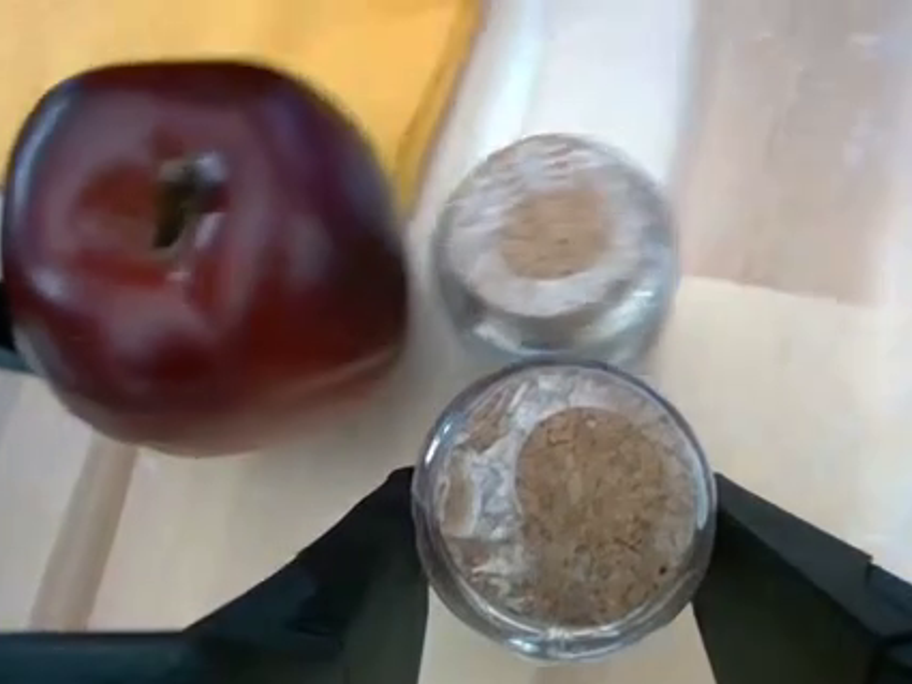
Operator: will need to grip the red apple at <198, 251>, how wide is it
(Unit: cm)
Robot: Around 6.1 cm.
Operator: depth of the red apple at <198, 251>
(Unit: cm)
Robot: Around 9.7 cm.
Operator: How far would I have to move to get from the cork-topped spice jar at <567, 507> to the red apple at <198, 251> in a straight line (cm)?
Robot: Around 6.2 cm.
